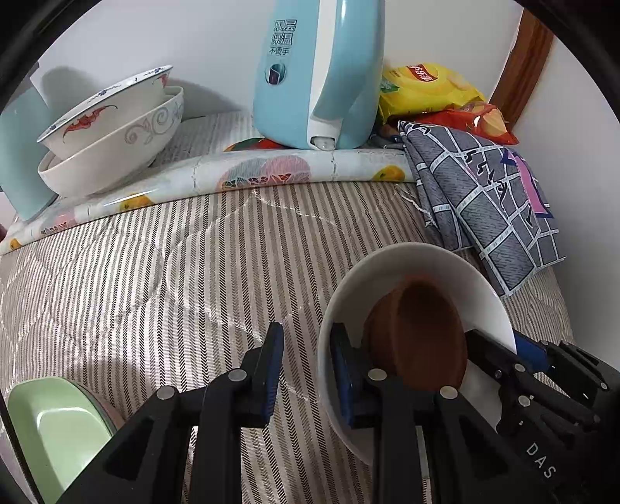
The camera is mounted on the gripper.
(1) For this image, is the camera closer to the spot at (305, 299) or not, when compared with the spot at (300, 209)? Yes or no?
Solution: Yes
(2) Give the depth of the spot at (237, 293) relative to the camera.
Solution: Looks like 15.8 cm.
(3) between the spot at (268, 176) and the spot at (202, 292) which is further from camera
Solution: The spot at (268, 176) sits farther back.
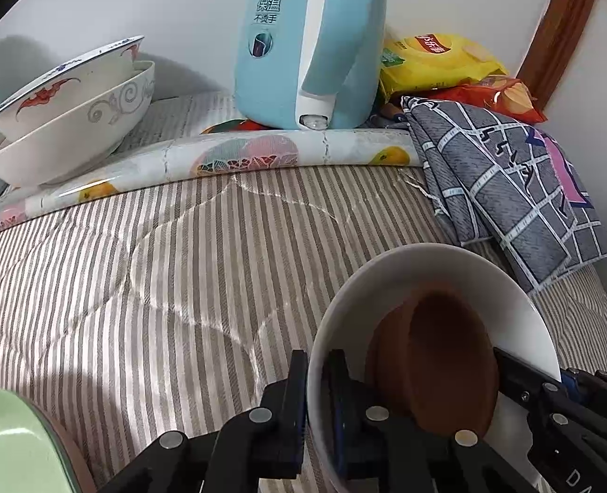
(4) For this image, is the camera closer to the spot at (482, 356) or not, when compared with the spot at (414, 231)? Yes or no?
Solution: Yes
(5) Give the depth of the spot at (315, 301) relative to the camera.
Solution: Looks like 16.4 cm.
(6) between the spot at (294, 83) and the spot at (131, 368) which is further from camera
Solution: The spot at (294, 83) sits farther back.
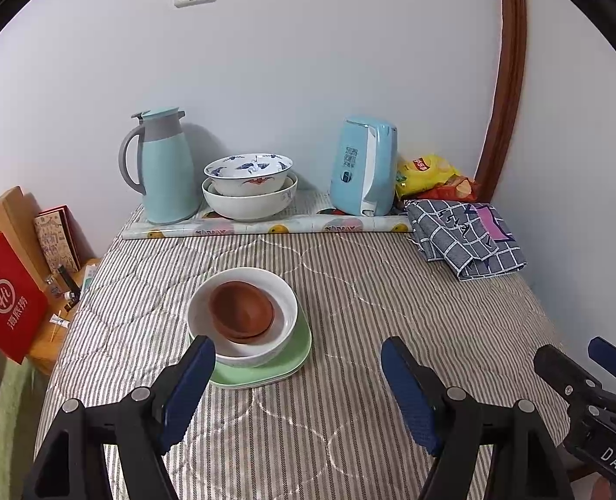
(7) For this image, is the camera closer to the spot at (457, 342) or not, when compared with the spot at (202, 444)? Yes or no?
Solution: No
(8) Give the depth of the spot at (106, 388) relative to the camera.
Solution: Looks like 23.6 cm.
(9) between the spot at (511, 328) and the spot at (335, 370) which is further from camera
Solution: The spot at (511, 328) sits farther back.
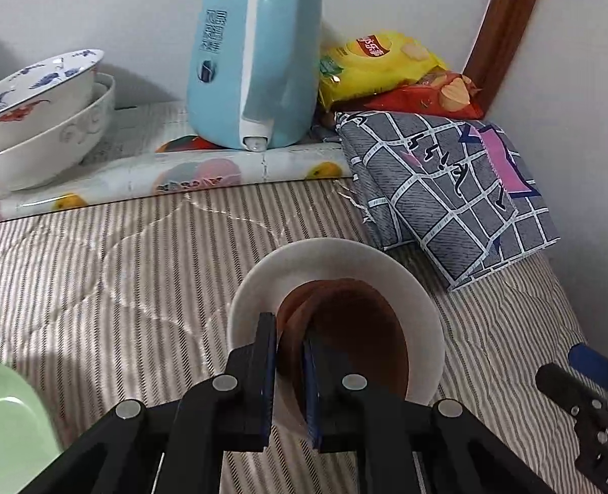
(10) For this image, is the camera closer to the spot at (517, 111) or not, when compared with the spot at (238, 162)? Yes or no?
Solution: No
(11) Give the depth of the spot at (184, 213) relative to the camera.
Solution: Looks like 25.5 cm.
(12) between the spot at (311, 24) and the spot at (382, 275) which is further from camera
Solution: The spot at (311, 24) sits farther back.
